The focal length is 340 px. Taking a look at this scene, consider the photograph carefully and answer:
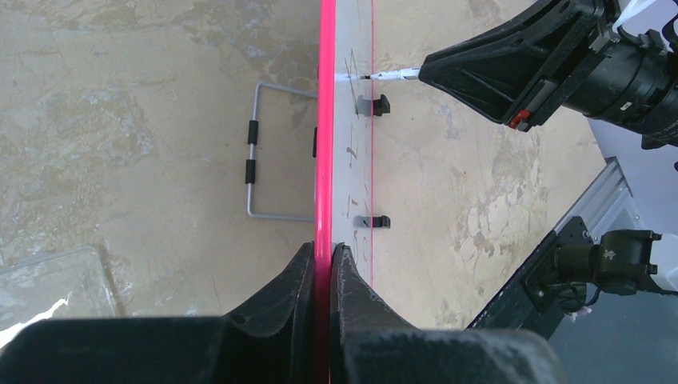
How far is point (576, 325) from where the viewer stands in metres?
0.594

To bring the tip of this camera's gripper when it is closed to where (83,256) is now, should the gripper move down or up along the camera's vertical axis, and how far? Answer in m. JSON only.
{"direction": "down", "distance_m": 0.031}

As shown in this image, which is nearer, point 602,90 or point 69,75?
point 602,90

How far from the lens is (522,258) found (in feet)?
1.847

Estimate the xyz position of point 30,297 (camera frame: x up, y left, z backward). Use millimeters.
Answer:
(-85, 263, -285)

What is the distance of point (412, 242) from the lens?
18.36 inches

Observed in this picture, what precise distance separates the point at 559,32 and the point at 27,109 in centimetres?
42.5

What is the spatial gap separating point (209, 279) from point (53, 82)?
9.03 inches

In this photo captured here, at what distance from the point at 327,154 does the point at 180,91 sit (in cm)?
29.6

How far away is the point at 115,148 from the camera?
32.3cm

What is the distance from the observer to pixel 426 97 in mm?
506

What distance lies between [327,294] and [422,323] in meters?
0.395

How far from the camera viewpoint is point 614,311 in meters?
0.650

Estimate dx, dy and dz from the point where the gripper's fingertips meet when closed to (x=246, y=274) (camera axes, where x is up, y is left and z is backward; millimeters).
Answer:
(-60, 96, -217)

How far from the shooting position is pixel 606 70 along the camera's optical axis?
9.10 inches

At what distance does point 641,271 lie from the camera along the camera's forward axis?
1.477 ft

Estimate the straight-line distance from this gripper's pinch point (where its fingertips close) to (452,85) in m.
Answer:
0.208

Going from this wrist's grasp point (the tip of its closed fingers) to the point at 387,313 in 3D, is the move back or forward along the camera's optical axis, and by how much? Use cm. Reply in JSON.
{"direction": "back", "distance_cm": 7.0}

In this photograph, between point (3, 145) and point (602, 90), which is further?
point (3, 145)

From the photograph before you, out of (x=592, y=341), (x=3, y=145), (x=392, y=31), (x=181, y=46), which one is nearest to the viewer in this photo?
(x=3, y=145)

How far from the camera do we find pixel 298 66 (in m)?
0.419

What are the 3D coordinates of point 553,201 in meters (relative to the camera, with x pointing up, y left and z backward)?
(-0.011, -0.379, -0.616)

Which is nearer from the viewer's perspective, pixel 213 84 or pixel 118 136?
pixel 118 136

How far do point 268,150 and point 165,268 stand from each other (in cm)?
16.1

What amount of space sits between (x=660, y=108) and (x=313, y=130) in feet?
1.037

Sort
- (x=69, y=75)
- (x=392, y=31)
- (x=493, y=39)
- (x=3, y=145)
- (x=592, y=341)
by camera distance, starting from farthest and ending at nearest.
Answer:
(x=592, y=341), (x=392, y=31), (x=69, y=75), (x=3, y=145), (x=493, y=39)

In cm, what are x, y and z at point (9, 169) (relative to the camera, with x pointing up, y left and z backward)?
(2.2, 28.4, -28.8)
